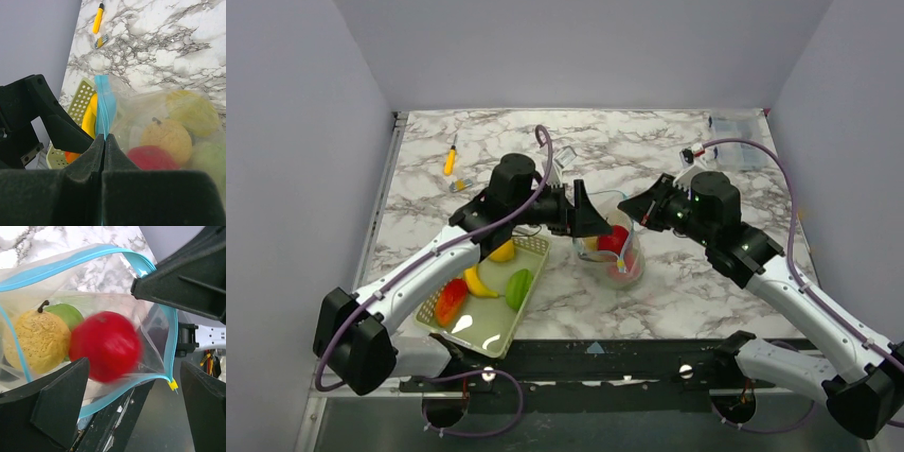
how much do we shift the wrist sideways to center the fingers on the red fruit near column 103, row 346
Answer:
Roughly 3.1 cm to the left for the red fruit near column 103, row 346.
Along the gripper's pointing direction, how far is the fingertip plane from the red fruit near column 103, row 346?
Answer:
Approx. 3.5 cm.
